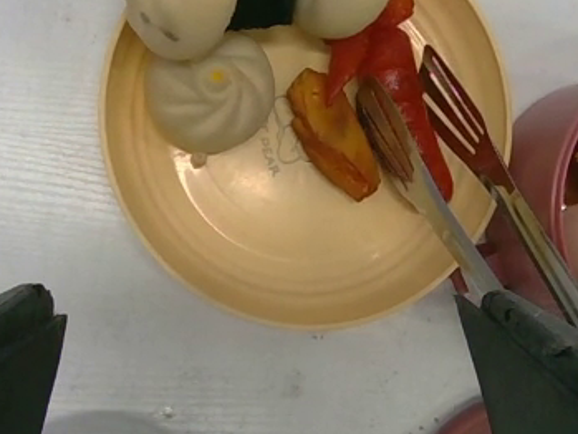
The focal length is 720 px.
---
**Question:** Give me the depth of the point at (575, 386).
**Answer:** 3.8 inches.

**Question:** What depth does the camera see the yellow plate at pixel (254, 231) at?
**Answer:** 13.9 inches.

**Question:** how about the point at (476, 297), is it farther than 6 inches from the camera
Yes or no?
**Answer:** Yes.

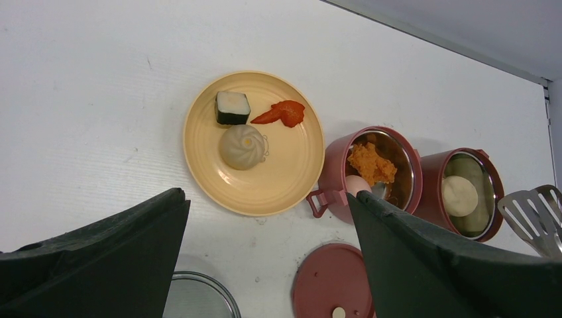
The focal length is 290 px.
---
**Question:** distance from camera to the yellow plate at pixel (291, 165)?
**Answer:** 16.6 inches.

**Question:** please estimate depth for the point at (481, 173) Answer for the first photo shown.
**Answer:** 13.7 inches.

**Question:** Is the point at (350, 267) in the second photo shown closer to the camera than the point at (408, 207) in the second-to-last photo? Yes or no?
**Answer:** No.

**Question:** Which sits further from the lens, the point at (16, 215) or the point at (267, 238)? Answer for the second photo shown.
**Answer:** The point at (267, 238).

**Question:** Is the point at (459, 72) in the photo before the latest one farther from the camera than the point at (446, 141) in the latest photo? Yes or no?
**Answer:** No.

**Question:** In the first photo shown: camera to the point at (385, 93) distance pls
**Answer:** 13.1 inches.

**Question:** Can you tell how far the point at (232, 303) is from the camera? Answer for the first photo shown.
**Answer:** 13.0 inches.

